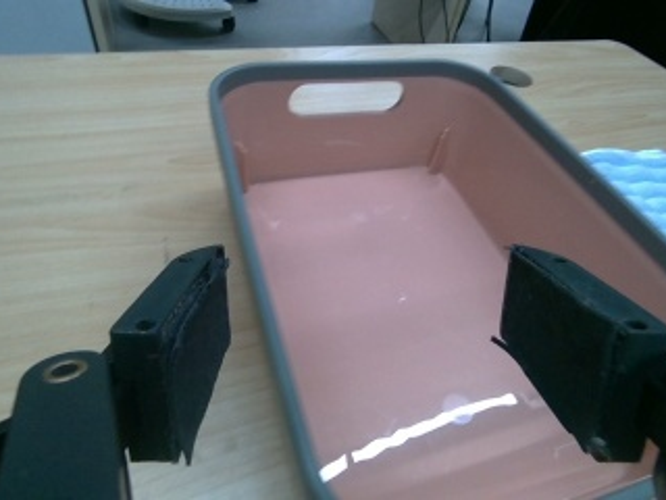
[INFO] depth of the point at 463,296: 28.8 centimetres
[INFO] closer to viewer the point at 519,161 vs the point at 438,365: The point at 438,365
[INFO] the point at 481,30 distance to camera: 180.7 centimetres
